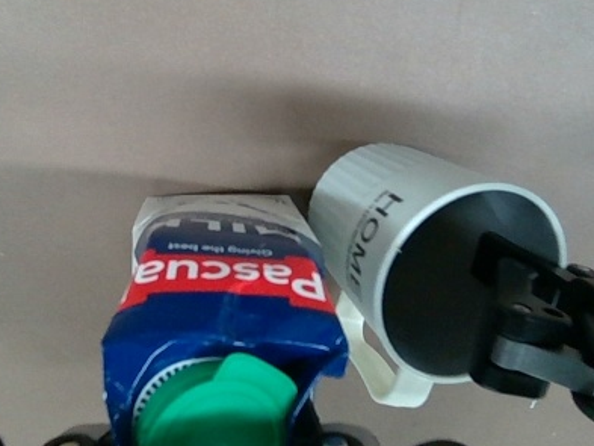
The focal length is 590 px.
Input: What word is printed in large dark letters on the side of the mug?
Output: HOME
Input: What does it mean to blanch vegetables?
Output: Boil them briefly, then cool them in ice water
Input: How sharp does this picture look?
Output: It is a little soft and grainy, but the main objects are still clear.
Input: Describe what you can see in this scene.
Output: A blue, red and white carton with a green cap stands next to a pale mug with a dark inside, both on a plain brownish surface. Black gripper parts come in from the right and reach into the opening of the mug. The lettering on the carton appears upside down from this view.
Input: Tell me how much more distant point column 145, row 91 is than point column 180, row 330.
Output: 16.0 cm
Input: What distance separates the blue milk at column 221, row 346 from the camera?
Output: 11.6 cm
